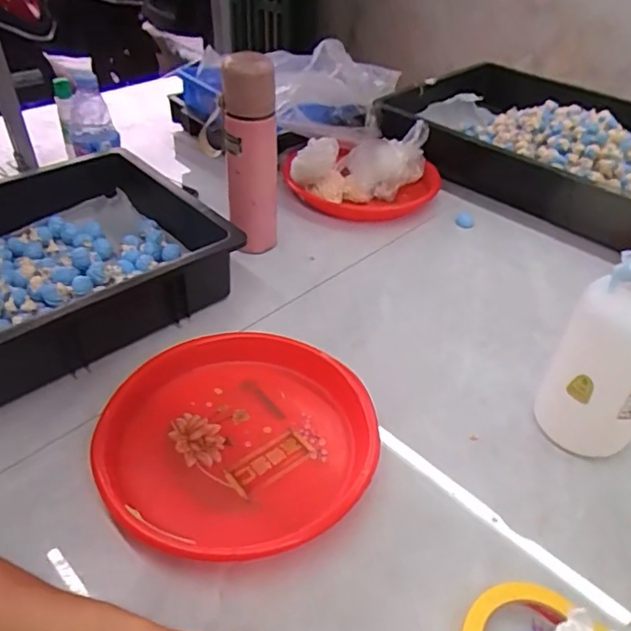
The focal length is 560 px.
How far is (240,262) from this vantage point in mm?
745

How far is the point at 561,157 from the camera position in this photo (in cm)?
90.2

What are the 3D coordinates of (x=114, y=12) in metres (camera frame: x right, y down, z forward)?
(-0.871, -1.314, 2.407)

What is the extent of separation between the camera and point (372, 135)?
0.993 m

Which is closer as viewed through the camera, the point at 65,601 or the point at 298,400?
the point at 65,601

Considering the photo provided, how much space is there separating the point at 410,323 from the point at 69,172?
53.5 cm

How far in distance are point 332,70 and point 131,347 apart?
0.581 metres

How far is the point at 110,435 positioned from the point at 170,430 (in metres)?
0.058

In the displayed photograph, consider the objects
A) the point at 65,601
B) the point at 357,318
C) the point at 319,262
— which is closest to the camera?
the point at 65,601

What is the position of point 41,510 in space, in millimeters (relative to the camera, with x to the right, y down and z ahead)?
(-244, 174, 494)

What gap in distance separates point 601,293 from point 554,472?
0.177 metres

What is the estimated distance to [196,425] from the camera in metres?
0.550

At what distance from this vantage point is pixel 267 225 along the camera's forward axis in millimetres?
753

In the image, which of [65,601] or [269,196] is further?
[269,196]

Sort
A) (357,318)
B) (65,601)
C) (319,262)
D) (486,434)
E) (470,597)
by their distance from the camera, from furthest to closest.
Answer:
(319,262) > (357,318) > (486,434) > (470,597) > (65,601)

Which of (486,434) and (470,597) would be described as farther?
(486,434)

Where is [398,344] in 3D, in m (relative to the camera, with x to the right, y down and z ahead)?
(0.097, 0.034, 0.649)

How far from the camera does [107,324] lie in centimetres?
58.9

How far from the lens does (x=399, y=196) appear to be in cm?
89.9

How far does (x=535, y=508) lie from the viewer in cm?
49.9

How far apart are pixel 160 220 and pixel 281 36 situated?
6.842ft

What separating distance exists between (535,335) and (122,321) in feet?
1.585

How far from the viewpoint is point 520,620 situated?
42.5 cm
